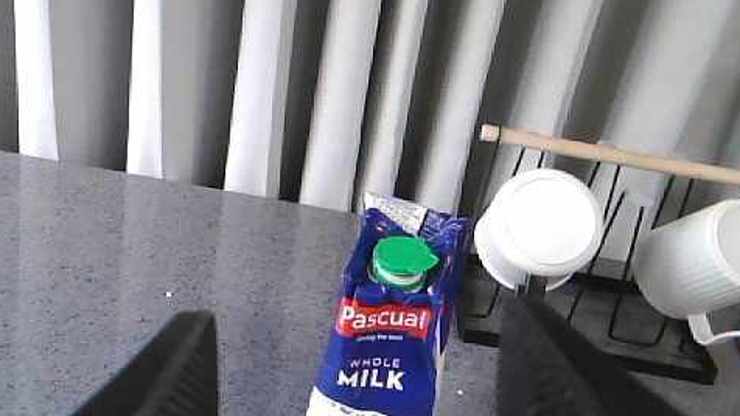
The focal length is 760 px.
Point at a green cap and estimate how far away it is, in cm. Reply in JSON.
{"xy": [403, 260], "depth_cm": 40.3}
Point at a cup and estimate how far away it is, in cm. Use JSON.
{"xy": [725, 255], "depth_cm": 59.3}
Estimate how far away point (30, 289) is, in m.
0.630
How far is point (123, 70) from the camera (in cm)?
83.6
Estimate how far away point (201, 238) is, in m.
0.743
